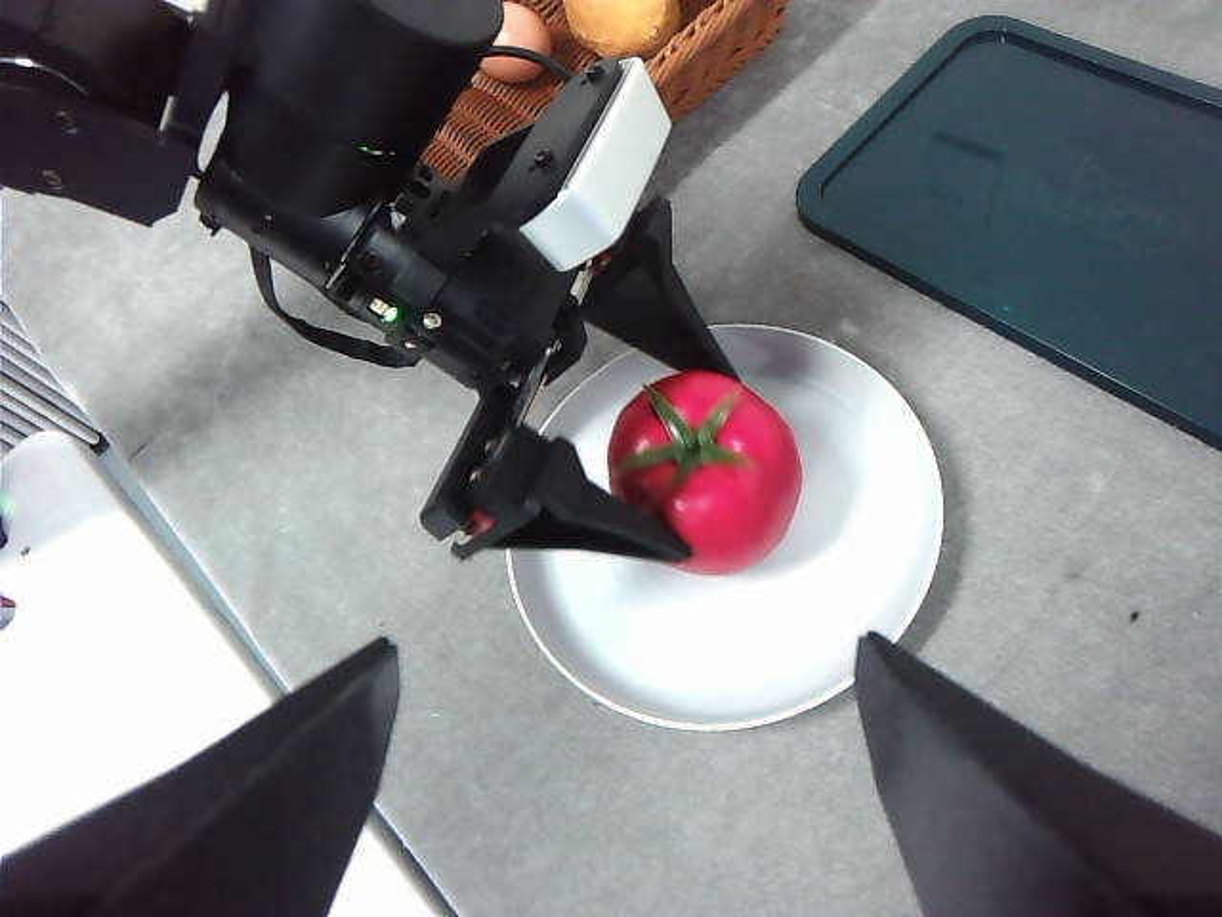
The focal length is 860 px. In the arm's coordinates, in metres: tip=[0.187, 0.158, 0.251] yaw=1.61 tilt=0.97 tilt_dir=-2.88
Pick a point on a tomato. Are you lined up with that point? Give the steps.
Tomato: at (707, 469)
Spot straight below the gripper: (814, 868)
Gap right in the picture ≈ -0.014 m
Gap up in the picture ≈ 0.120 m
Picture right, in the arm's axes = (cos(yaw), sin(yaw)) = (cos(1.61), sin(1.61)) = (-0.039, 0.999)
Picture up, in the arm's axes = (-sin(yaw), cos(yaw)) = (-0.999, -0.039)
Move = gap right · picture right + gap up · picture up = -0.014 · (-0.039, 0.999) + 0.120 · (-0.999, -0.039) = (-0.119, -0.019) m
Goal = tip + move = (0.187, 0.158) + (-0.119, -0.019) = (0.068, 0.139) m
Length of the move = √((-0.119)² + (-0.019)²) = 0.121 m
Lined up (within 0.02 m)? 0.121 ≥ 0.02, so no
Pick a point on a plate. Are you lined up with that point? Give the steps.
Plate: at (841, 575)
Spot straight below the gripper: (814, 868)
Gap right in the picture ≈ 0.024 m
Gap up in the picture ≈ 0.105 m
Picture right, in the arm's axes = (cos(yaw), sin(yaw)) = (cos(1.61), sin(1.61)) = (-0.039, 0.999)
Picture up, in the arm's axes = (-sin(yaw), cos(yaw)) = (-0.999, -0.039)
Move = gap right · picture right + gap up · picture up = 0.024 · (-0.039, 0.999) + 0.105 · (-0.999, -0.039) = (-0.106, 0.020) m
Goal = tip + move = (0.187, 0.158) + (-0.106, 0.020) = (0.081, 0.178) m
Length of the move = √((-0.106)² + 0.020²) = 0.108 m
Lined up (within 0.02 m)? 0.108 ≥ 0.02, so no
